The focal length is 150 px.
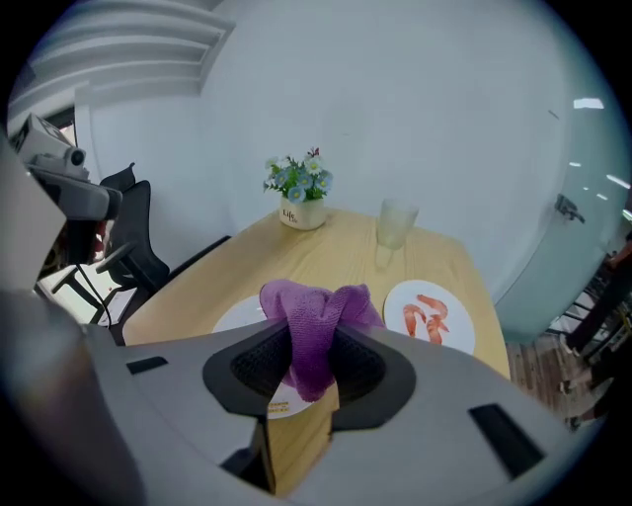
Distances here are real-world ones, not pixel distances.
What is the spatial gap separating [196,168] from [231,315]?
157.0cm

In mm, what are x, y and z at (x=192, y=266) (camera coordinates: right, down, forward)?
(-262, 36, 266)

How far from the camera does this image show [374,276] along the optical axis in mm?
254

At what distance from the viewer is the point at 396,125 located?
0.486 metres

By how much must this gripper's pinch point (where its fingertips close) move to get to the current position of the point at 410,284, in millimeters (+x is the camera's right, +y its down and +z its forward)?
(170, 6, 119)

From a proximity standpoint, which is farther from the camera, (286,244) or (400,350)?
(286,244)

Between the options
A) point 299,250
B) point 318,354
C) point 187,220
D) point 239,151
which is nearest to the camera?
point 318,354

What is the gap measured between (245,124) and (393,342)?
1243 millimetres

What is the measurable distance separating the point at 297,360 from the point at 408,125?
82.9 centimetres

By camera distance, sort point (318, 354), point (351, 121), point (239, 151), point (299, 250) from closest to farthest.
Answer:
1. point (318, 354)
2. point (299, 250)
3. point (351, 121)
4. point (239, 151)

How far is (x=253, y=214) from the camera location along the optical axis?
1.187 m

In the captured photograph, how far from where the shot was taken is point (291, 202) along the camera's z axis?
0.962ft

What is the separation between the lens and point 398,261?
0.285m

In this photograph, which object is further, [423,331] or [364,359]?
[423,331]

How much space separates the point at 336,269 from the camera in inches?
10.61

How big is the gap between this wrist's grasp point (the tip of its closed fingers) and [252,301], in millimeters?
126

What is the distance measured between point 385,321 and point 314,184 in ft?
0.907

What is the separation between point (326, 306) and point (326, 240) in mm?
253

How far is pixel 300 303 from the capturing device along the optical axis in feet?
0.323

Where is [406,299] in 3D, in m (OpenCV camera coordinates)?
(0.142, 0.078, 0.203)

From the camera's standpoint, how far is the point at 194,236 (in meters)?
1.287

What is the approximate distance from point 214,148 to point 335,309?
155.4 cm

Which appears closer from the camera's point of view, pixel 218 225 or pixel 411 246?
pixel 411 246

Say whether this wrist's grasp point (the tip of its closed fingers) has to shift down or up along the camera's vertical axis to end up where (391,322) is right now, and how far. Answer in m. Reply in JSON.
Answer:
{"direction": "down", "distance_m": 0.046}

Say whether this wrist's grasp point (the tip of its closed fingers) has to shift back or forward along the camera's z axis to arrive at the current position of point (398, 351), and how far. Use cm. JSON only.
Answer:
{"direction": "back", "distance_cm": 4.8}

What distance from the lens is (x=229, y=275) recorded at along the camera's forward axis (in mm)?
252

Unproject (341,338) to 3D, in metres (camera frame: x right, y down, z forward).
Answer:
(0.017, 0.056, 0.085)
